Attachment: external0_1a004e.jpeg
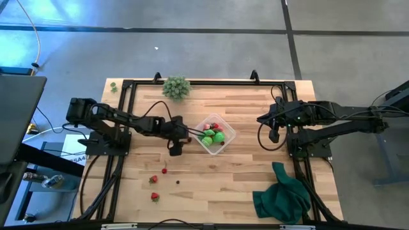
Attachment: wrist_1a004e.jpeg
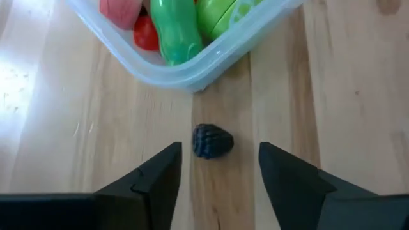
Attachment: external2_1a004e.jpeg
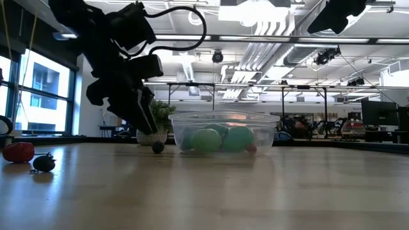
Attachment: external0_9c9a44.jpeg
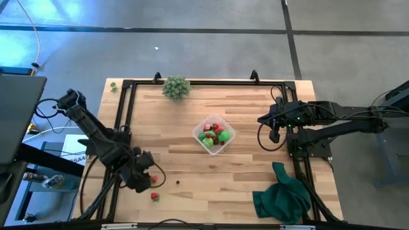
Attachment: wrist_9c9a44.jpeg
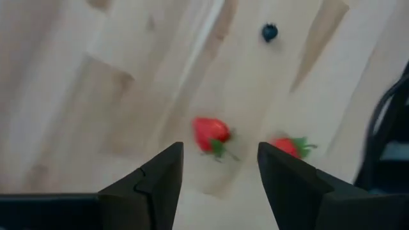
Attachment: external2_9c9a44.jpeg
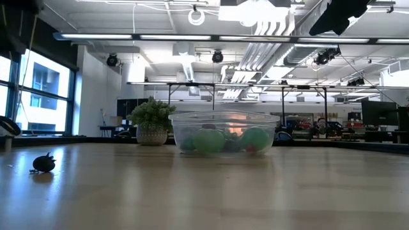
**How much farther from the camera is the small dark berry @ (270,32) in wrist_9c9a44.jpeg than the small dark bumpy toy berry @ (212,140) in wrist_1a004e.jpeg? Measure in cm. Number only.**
8.7

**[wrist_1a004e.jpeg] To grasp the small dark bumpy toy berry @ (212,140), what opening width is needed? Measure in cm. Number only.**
2.7

